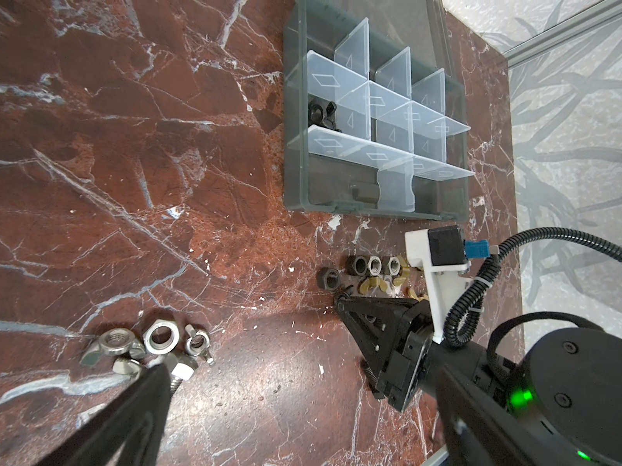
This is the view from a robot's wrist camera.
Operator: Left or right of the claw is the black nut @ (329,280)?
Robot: right
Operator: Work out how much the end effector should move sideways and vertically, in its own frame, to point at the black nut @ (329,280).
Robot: 3.0cm right and 9.5cm down
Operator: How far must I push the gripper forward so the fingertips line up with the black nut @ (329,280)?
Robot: about 18.6cm
